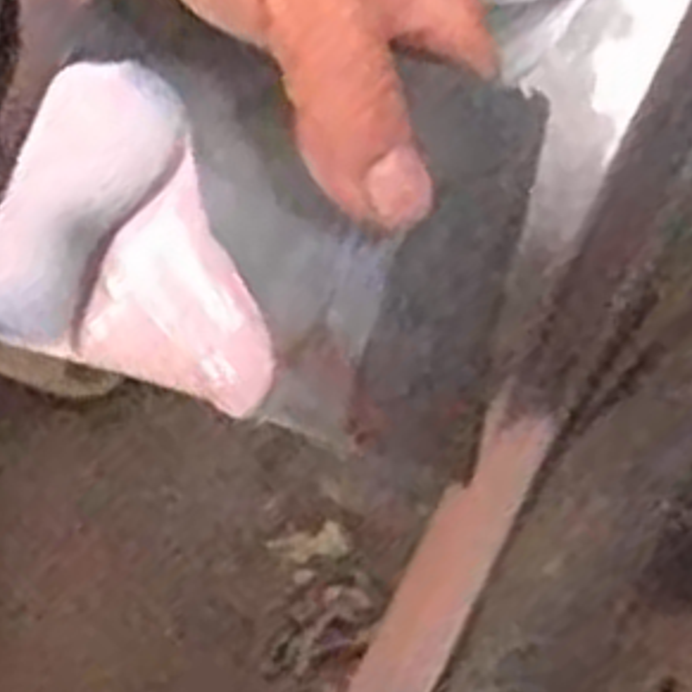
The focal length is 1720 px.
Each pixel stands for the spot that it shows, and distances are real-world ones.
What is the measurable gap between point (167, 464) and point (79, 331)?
98.3 cm

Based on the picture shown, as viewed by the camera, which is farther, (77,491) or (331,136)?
(77,491)

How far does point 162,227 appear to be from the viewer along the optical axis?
1.254ft

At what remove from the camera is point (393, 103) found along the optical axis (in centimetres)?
37.7

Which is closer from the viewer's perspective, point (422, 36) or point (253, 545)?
point (422, 36)

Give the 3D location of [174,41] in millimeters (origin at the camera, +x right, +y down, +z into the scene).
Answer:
(-38, -67, 385)

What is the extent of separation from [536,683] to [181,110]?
201 millimetres

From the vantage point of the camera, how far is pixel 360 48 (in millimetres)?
366

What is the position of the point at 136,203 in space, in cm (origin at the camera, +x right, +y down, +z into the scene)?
(-4.6, -3.1, 38.2)

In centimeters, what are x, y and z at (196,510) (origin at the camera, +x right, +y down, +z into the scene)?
(-11.9, 13.0, 135.5)

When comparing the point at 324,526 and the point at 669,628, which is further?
the point at 324,526

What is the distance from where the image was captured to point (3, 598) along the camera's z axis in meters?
1.341

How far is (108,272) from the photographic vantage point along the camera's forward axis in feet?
1.240

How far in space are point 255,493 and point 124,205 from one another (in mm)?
990

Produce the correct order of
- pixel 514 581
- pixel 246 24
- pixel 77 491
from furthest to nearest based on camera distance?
pixel 77 491
pixel 514 581
pixel 246 24

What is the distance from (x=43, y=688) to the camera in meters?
1.327

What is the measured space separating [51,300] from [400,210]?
80 mm

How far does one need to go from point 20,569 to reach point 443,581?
24.59 inches

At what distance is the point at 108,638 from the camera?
1.323 metres

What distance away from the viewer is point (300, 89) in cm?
36.9

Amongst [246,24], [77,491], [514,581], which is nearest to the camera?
[246,24]

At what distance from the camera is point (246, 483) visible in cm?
136.4
